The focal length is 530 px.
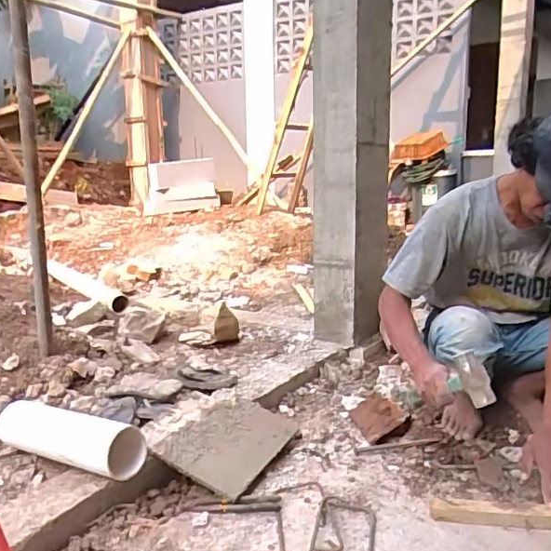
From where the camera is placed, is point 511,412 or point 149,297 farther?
point 149,297

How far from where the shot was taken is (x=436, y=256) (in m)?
1.237

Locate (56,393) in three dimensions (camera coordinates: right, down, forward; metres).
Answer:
(-0.634, 0.341, 1.523)

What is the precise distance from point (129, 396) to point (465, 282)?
95.8cm

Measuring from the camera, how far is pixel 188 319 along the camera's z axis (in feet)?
8.071

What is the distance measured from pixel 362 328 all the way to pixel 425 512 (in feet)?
3.570

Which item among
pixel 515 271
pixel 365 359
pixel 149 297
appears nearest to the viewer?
pixel 515 271

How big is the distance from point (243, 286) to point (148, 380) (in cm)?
131.6

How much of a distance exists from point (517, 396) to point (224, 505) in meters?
0.821

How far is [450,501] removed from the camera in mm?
1094

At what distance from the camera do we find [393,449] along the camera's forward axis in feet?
4.336

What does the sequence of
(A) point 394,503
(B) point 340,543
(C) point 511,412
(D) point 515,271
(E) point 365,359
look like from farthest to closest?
1. (E) point 365,359
2. (C) point 511,412
3. (D) point 515,271
4. (A) point 394,503
5. (B) point 340,543

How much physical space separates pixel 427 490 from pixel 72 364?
1.129 metres

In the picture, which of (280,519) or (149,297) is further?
(149,297)

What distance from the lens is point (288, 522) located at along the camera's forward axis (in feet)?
3.498

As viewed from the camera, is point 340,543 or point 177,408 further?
point 177,408

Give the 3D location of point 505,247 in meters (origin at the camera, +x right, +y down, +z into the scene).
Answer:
(0.535, -0.065, 1.242)

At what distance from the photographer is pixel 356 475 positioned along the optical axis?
4.056 ft

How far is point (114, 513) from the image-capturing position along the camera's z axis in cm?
108.4

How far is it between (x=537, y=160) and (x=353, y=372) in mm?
972

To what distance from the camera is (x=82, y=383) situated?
5.382 ft

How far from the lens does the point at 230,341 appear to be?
201.5cm

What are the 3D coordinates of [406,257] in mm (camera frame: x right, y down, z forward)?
(316, -43, 1291)
